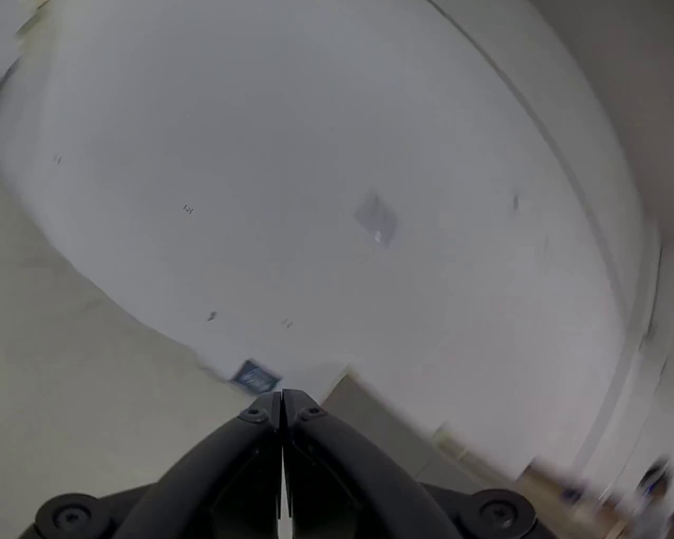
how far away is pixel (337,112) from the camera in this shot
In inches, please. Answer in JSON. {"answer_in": 50.3}
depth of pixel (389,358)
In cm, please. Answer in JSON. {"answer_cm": 141.7}
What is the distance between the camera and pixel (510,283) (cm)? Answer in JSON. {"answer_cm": 175.1}
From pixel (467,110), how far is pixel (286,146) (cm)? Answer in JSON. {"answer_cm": 121.2}
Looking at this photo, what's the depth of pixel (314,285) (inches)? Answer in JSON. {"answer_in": 49.7}
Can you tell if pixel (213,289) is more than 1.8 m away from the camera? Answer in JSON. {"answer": false}
